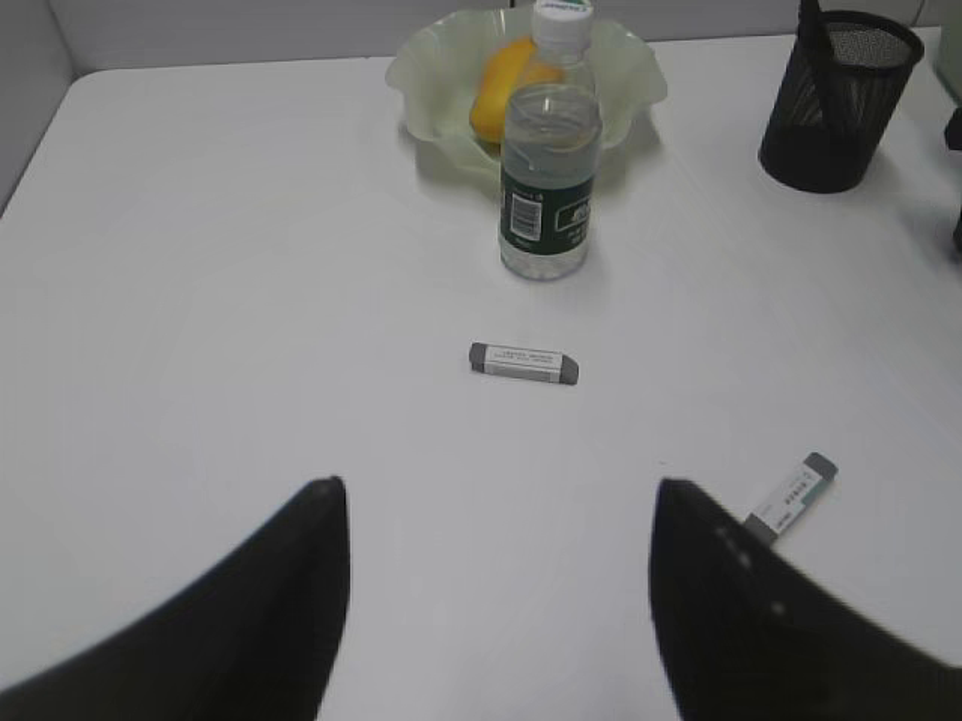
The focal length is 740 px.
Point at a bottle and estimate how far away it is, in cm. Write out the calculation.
Location: (552, 119)
Endpoints: (504, 137), (599, 141)
Size in the image = sqrt((599 - 504)**2 + (141 - 137)**2) = 95 px
True size ~ 5.4 cm
Depth = focal length * true size / size in the image = 740 * 5.4 / 95 = 42.1 cm
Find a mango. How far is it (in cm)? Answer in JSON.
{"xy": [505, 66], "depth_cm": 57.0}
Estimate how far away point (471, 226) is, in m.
0.53
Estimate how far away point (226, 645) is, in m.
0.07
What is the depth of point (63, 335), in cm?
46.2
